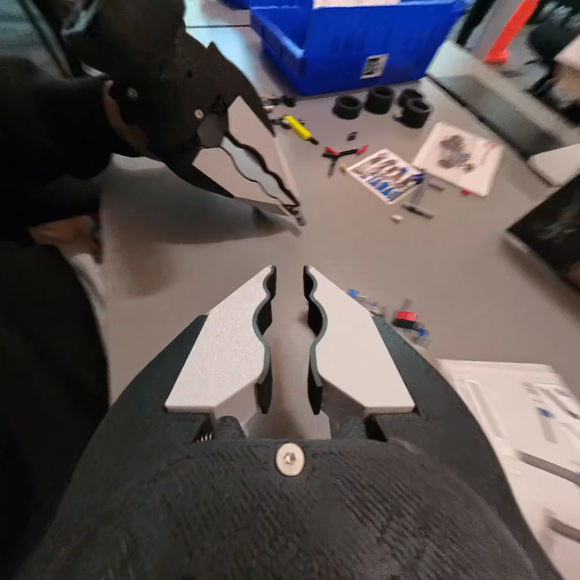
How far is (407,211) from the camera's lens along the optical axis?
0.982 ft

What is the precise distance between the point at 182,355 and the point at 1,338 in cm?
18.5

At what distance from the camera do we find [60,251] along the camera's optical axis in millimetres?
246

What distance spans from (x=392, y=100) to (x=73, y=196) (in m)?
0.46

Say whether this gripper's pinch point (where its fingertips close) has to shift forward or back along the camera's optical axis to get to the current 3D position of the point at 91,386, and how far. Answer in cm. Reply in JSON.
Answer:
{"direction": "forward", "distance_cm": 2.9}

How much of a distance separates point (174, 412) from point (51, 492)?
0.552 ft

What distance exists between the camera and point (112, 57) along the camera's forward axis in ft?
0.33

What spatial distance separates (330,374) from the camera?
0.235 ft

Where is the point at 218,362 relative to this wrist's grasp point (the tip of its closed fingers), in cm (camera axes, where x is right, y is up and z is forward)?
(-2.2, -3.7, -7.8)

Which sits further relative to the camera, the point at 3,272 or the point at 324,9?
the point at 324,9

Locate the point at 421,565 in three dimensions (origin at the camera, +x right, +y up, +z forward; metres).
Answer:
(0.020, -0.043, 0.038)

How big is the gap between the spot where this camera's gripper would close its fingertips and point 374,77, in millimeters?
477

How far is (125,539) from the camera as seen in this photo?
0.04 meters

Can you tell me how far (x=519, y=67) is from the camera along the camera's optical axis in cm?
231.8

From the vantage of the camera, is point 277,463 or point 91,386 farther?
point 91,386

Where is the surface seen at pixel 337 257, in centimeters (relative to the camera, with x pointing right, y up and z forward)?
(5.1, 3.4, 25.8)

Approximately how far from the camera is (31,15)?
124.6 centimetres

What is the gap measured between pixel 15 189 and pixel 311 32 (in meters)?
0.40

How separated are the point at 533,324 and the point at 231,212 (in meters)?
0.33

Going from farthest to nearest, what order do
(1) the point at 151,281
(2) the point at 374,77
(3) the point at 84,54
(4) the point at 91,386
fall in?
(2) the point at 374,77, (1) the point at 151,281, (4) the point at 91,386, (3) the point at 84,54

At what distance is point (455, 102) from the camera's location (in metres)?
0.44

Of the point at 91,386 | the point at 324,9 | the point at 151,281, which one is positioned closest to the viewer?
the point at 91,386

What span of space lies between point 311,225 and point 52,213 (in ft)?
0.93

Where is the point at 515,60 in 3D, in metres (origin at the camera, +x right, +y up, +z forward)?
(2.211, 2.246, 2.382)

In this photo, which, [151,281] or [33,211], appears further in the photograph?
[33,211]

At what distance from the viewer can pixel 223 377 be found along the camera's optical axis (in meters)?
0.07

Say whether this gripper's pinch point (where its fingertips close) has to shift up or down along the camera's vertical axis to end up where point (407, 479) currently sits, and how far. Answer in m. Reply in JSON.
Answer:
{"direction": "down", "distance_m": 0.051}
